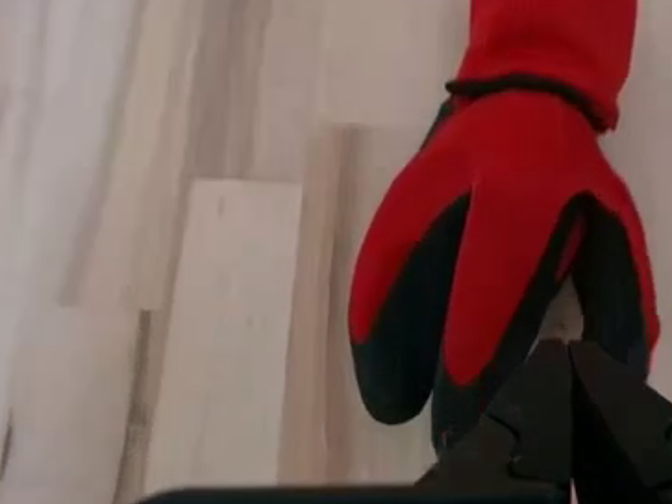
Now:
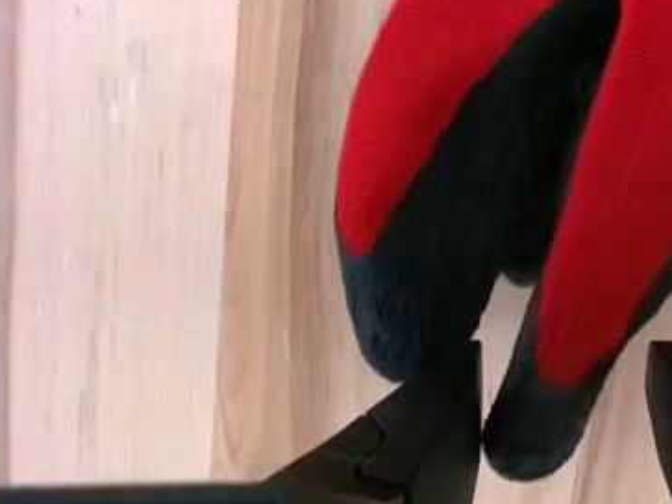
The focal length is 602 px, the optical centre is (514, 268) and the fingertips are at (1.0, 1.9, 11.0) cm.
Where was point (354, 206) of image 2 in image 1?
[362, 315]
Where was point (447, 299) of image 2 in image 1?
[409, 360]
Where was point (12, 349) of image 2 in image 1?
[151, 444]
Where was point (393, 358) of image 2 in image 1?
[385, 407]
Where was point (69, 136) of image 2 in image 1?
[200, 310]
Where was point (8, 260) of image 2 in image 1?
[157, 382]
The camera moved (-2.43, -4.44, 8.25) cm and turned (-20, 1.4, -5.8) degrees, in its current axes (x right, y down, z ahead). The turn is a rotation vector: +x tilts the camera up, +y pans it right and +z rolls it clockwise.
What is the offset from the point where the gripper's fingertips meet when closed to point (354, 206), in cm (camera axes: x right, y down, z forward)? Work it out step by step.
Same point in image 1: (362, 315)
Lens distortion: small
Without the rotation = (362, 315) rotated by (20, -1.4, 5.8) degrees = (347, 83)
Disparity in y = 83 - 206 = -123 px
Pixels from centre = 83 - 268 = -185 px
Depth = (focal length * move down - pixels from centre * move ahead) / disparity = (602 * (-4.44) - (-185) * 8.25) / (-123) = (-2672.88 - (-1526.25)) / (-123) = -1146.63 / (-123) = 9.3 cm
Right of the camera = (x - centre x) * depth / focal length = (354 - 514) * 9.3 / 602 = -2.5 cm
Down from the camera = (y - centre y) * depth / focal length = (206 - 268) * 9.3 / 602 = -1.0 cm
Offset = (right, down, depth) - fingertips = (-2.5, -1.0, 9.3) - (1.0, 1.9, 11.0) = (-3.5, -2.9, -1.7) cm
Between the fingers? no
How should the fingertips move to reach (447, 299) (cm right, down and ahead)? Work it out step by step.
Same point in image 1: (409, 360)
Lens distortion: small
Without the rotation = (409, 360) rotated by (20, -1.4, 5.8) degrees = (394, 136)
Disparity in y = 136 - 299 = -163 px
Pixels from centre = 136 - 268 = -132 px
Depth = (focal length * move down - pixels from centre * move ahead) / disparity = (602 * (-4.44) - (-132) * 8.25) / (-163) = (-2672.88 - (-1089)) / (-163) = -1583.88 / (-163) = 9.7 cm
Right of the camera = (x - centre x) * depth / focal length = (447 - 514) * 9.7 / 602 = -1.1 cm
Down from the camera = (y - centre y) * depth / focal length = (299 - 268) * 9.7 / 602 = 0.5 cm
Offset = (right, down, depth) - fingertips = (-1.1, 0.5, 9.7) - (1.0, 1.9, 11.0) = (-2.1, -1.4, -1.3) cm
Between the fingers? maybe
